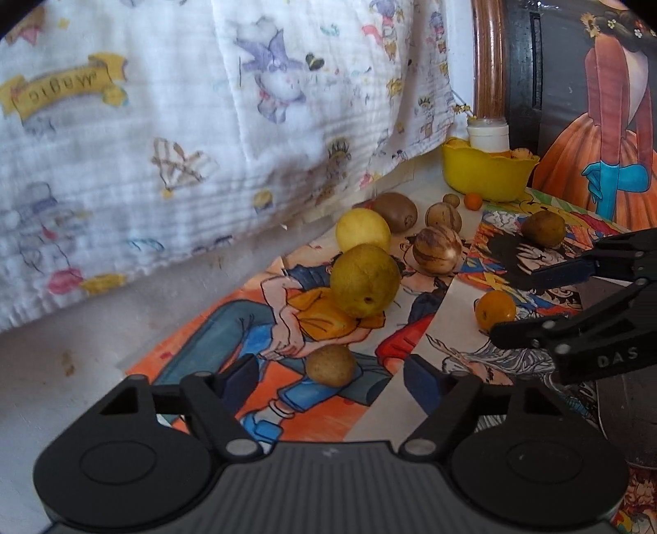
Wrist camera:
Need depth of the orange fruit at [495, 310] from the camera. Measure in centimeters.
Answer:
20.8cm
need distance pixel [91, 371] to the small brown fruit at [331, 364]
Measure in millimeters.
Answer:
175mm
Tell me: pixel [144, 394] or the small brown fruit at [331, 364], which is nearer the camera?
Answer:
Pixel [144, 394]
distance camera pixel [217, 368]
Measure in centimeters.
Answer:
18.3cm
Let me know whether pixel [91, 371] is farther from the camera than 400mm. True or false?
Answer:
False
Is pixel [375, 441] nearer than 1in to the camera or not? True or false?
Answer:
False
